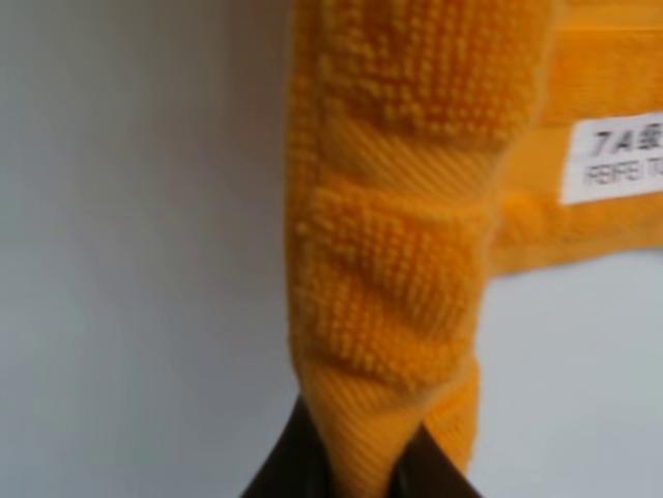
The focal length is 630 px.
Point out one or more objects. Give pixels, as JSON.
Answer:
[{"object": "white label", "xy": [611, 156]}]

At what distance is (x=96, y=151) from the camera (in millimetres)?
175

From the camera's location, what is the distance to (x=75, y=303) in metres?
0.20

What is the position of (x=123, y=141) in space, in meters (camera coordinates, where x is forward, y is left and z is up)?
(0.175, 0.058, 0.030)

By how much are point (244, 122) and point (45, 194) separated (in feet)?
0.19

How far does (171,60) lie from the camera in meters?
0.17

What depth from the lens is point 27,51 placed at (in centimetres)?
15.8

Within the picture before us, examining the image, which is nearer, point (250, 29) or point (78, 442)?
point (250, 29)

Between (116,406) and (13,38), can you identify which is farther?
(116,406)

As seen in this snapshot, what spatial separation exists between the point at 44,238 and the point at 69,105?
1.62 inches

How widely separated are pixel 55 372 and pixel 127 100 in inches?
3.90

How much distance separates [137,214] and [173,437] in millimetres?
98

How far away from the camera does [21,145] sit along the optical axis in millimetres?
169

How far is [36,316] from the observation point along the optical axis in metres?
0.20

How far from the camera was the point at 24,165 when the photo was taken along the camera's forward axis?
17.2 centimetres

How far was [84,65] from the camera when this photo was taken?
163mm

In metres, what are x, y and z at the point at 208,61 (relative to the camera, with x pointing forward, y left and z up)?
(0.169, 0.033, 0.050)
